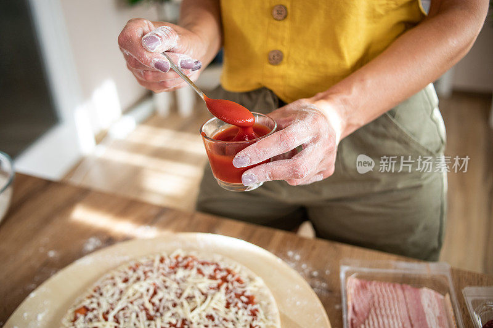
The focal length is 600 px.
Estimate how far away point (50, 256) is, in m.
0.789
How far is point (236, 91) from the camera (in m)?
0.829
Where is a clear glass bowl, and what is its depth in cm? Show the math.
Position in the image: (229, 151)
Endpoints: (224, 188), (252, 112)
Size in pixels = √((252 − 224)² + (188 − 112)²) = 81 px
Actual size ≈ 8.5 cm
Depth = focal length × actual size / size in pixels = 600 × 8.5 / 81 = 63.0 cm
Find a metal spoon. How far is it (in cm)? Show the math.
Position in the image: (184, 77)
Endpoints: (162, 52), (204, 100)
Size in pixels = √((204 − 162)² + (100 − 52)²) = 64 px
Actual size ≈ 6.8 cm
Depth = focal length × actual size / size in pixels = 600 × 6.8 / 64 = 63.8 cm
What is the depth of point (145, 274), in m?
0.740
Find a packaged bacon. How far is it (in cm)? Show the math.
Position in the image: (398, 295)
Endpoints: (341, 290), (456, 300)
Size in pixels = √((456 − 341)² + (300 − 290)²) = 115 px
Actual size ≈ 13.1 cm
Depth = focal length × actual size / size in pixels = 600 × 13.1 / 115 = 68.3 cm
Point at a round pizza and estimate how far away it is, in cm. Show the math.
Position in the image: (177, 295)
Endpoints: (71, 306), (269, 293)
Size in pixels = √((269 − 71)² + (306 − 293)²) = 198 px
Actual size ≈ 23.3 cm
Depth = focal length × actual size / size in pixels = 600 × 23.3 / 198 = 70.6 cm
